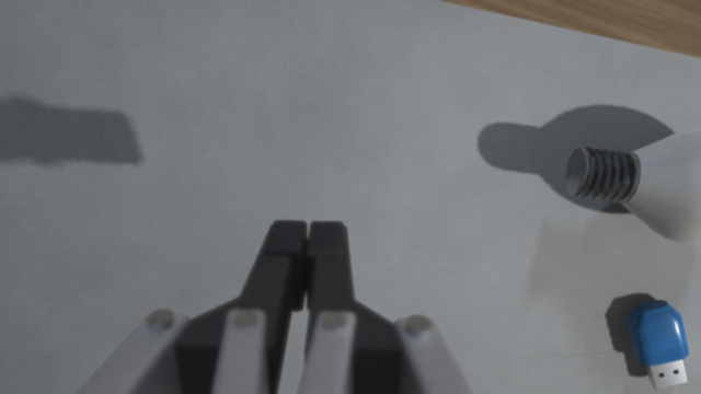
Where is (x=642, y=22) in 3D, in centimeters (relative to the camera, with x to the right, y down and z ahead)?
(9.9, -6.0, 16.9)

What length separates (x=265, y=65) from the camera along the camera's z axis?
7.22 inches

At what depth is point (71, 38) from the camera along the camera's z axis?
188 mm

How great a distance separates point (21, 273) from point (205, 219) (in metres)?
0.089

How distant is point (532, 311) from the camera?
0.646 ft

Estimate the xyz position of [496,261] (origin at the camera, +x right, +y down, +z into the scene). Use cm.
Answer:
(5.7, 2.5, 19.3)

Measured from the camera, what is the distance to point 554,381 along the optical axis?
20.3 cm

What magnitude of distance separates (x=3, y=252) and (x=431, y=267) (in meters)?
0.182

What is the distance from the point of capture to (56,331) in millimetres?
220

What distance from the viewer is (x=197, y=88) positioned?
18.8 centimetres

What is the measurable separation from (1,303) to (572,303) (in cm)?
24.3

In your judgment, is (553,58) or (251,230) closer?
(553,58)

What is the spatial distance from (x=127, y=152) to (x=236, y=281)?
0.068 metres

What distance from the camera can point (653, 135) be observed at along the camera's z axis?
176 millimetres

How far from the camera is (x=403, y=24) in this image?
0.175 metres
